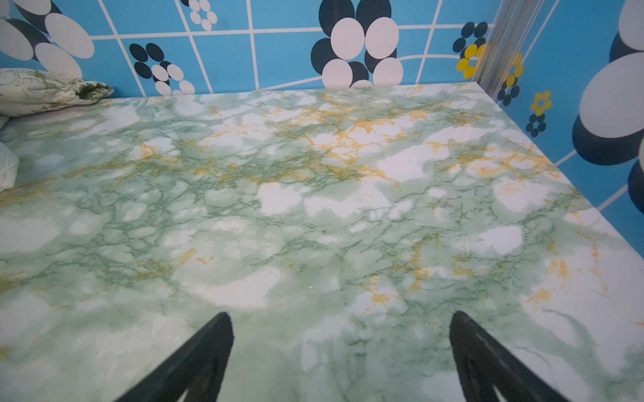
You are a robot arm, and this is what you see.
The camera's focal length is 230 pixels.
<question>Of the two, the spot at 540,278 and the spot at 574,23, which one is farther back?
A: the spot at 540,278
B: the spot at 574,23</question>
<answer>B</answer>
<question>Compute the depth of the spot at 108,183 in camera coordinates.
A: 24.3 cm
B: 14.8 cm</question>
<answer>A</answer>
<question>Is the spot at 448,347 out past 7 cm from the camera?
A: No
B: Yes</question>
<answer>B</answer>
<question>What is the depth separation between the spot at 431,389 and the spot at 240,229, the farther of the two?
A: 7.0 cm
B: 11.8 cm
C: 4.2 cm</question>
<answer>A</answer>
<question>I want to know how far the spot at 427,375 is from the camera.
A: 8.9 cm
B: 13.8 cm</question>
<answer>B</answer>
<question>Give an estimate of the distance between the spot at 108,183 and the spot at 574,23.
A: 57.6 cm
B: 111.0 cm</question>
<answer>A</answer>
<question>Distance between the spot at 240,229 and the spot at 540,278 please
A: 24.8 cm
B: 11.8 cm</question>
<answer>A</answer>
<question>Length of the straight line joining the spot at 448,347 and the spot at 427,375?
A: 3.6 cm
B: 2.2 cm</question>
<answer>B</answer>
